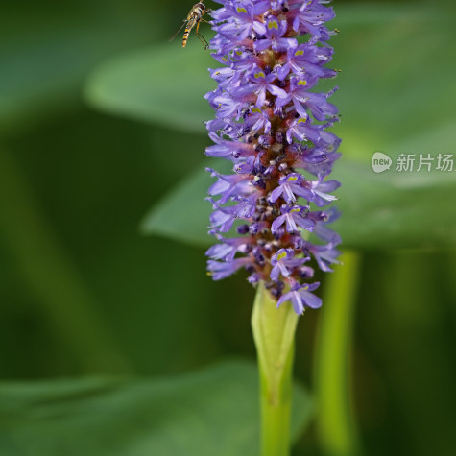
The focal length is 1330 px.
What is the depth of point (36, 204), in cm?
55.2
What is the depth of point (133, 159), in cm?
56.6
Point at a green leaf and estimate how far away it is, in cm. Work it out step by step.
Pixel: (156, 85)
Endpoints: (86, 85), (213, 84)
Span in pixels = √((213 - 86)² + (85 - 84)²) = 127 px
Physical span ≈ 4.0 cm
Distance from the camera = focal length · physical span / span in pixels = 1330 · 4.0 / 127 = 41.9 cm
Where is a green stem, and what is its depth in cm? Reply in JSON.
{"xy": [275, 401], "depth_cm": 27.4}
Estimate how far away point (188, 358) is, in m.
0.526
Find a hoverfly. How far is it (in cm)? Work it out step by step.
Pixel: (193, 22)
Endpoints: (183, 47), (203, 1)
Span in pixels = √((203 - 183)² + (47 - 1)²) = 50 px
Physical span ≈ 1.1 cm
Distance from the camera = focal length · physical span / span in pixels = 1330 · 1.1 / 50 = 29.3 cm
